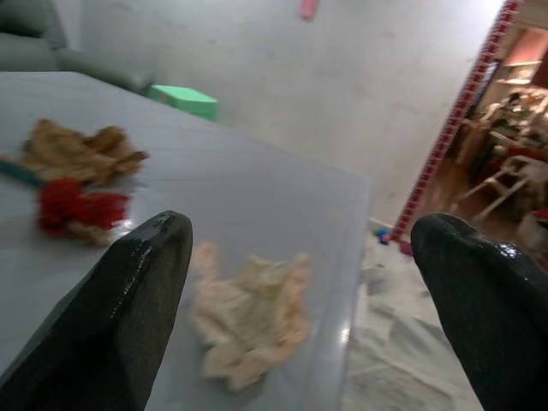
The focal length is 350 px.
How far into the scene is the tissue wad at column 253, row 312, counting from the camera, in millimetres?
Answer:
Depth: 258 millimetres.
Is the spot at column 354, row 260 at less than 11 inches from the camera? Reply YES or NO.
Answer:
NO
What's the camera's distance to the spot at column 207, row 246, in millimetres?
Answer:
I'd say 278 millimetres.
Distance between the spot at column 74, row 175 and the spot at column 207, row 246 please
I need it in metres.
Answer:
About 0.193 metres apart.
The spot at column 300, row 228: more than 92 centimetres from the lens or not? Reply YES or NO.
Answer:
NO
